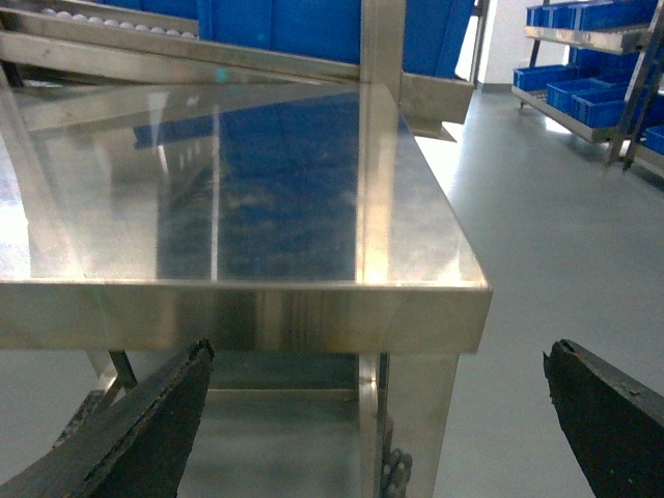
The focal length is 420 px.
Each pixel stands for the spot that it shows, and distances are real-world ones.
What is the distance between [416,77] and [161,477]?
2.387ft

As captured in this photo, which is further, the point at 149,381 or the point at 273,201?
the point at 273,201

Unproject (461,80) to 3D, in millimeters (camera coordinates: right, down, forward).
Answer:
(209, -306, 712)

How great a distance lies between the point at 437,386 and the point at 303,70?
0.602 meters

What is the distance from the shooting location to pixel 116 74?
662 millimetres

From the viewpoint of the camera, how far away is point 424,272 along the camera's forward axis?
0.636ft

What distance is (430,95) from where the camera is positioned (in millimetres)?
709

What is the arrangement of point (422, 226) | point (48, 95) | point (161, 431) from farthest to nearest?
point (48, 95) > point (422, 226) > point (161, 431)

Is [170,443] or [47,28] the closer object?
[170,443]

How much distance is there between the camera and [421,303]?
189 millimetres

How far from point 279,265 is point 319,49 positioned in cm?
62.5

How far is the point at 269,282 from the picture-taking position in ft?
0.618

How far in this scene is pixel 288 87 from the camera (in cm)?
63.4

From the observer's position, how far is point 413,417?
252 millimetres

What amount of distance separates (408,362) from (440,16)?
65.1 centimetres

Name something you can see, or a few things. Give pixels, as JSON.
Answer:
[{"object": "rack", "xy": [619, 42]}]

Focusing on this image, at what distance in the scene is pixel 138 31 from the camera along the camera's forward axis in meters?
0.666

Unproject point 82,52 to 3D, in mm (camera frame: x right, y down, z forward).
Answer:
(-409, -324, 648)
